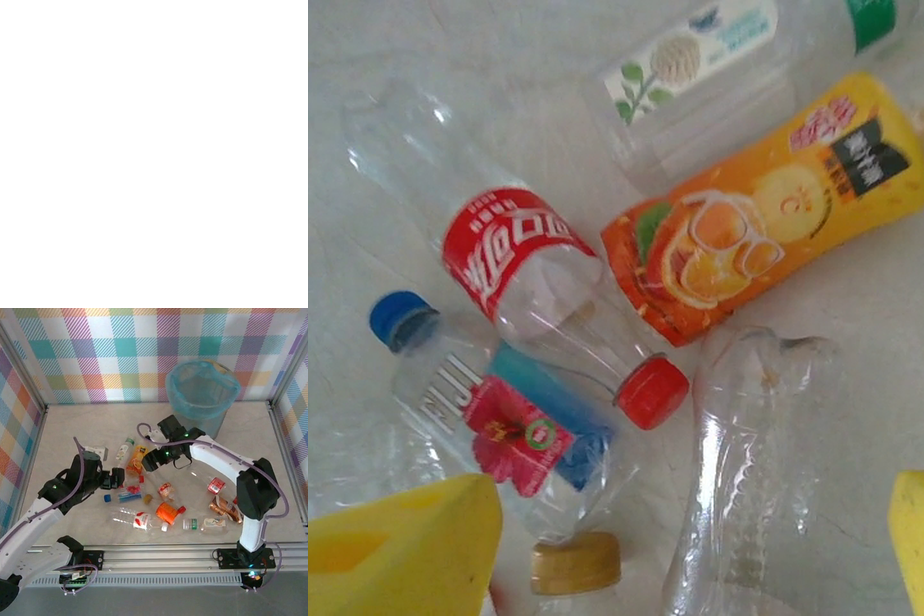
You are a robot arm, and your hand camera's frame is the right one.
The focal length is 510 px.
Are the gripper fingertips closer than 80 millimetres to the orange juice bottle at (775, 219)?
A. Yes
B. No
B.

